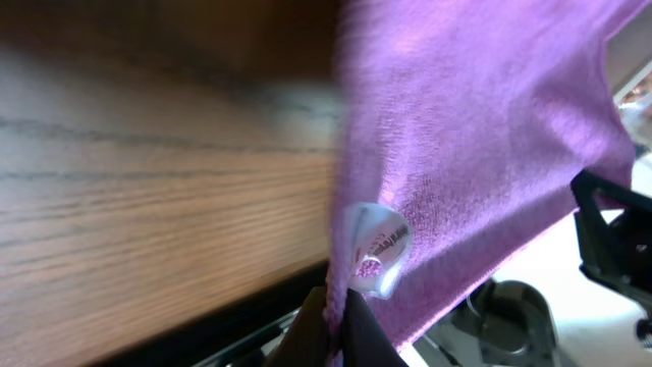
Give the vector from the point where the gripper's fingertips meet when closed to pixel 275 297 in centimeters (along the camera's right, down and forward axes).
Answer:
(-3.4, 3.9, 11.8)

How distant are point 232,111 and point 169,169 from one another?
0.02 m

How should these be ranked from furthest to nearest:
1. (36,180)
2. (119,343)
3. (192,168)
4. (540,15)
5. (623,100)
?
(623,100), (540,15), (119,343), (192,168), (36,180)

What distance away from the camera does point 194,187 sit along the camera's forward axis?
97mm

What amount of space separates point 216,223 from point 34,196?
0.06 meters

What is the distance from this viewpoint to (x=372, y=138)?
5.61 inches

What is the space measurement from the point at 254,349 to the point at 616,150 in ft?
1.01

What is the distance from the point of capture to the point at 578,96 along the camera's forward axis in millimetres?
238

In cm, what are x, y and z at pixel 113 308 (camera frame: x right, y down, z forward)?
(-7.7, 4.5, 11.8)

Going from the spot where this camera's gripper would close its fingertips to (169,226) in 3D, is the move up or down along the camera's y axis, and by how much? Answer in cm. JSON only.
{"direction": "up", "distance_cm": 2.0}

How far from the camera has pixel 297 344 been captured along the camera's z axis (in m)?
0.06

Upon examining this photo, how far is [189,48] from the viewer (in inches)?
2.60

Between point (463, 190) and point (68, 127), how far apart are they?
177 millimetres

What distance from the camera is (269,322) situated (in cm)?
20.3

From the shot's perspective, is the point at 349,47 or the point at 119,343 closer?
the point at 349,47

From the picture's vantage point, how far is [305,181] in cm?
13.9

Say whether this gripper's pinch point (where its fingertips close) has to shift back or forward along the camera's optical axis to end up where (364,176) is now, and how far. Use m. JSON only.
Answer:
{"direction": "forward", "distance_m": 0.049}

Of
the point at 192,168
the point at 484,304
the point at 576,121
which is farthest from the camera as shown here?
the point at 484,304

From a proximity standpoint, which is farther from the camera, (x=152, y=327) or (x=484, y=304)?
(x=484, y=304)

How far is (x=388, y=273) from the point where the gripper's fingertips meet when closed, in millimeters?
51

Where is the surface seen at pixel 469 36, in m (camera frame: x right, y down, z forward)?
(0.062, -0.065, 0.145)

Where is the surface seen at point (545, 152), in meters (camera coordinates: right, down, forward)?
(0.153, -0.022, 0.232)

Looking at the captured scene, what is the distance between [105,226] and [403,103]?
4.65 inches

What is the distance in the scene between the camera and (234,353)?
0.613 ft

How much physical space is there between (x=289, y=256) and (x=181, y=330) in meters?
0.07

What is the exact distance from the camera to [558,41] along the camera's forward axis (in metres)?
0.20

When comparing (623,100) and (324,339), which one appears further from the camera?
(623,100)
